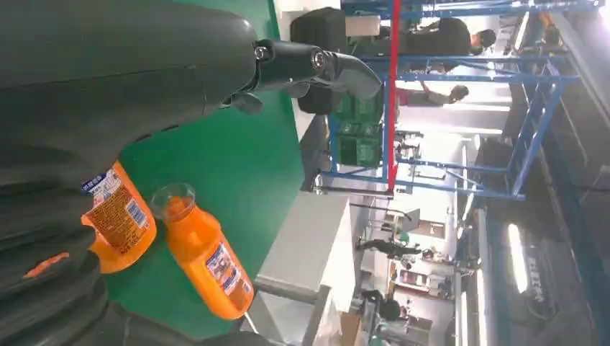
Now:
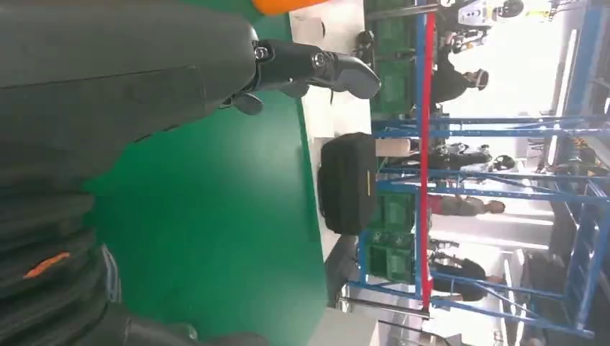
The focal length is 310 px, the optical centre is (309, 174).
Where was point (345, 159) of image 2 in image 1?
[315, 36]
